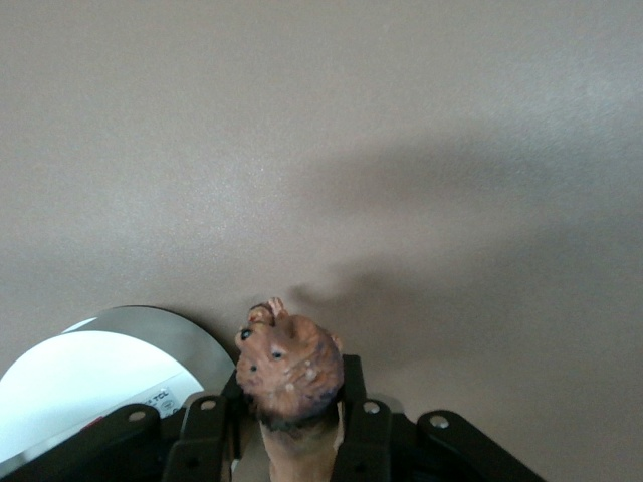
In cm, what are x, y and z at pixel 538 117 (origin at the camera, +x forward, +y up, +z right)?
(18.0, 5.9, 9.9)

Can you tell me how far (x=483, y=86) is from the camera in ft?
0.59

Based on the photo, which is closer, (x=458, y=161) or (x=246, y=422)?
(x=246, y=422)

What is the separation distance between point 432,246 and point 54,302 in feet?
0.65

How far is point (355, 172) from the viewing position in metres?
0.19

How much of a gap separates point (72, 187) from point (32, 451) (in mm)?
127

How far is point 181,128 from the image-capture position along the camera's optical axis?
189 mm

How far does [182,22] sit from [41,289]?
0.15 metres

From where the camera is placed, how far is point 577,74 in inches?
6.95

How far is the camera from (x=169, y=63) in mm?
185

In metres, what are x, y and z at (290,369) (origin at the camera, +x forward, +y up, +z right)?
(0.116, -0.037, -0.010)

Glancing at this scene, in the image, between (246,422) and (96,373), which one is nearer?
(246,422)

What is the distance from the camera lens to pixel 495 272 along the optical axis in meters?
0.19

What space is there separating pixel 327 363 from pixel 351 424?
0.77 inches

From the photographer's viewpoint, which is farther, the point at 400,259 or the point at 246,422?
the point at 400,259

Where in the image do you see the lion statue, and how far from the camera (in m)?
(290,366), 0.117 m

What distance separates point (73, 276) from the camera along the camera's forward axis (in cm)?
20.3

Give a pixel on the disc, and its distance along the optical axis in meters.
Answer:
[90, 387], 0.175 meters

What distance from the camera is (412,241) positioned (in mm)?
191
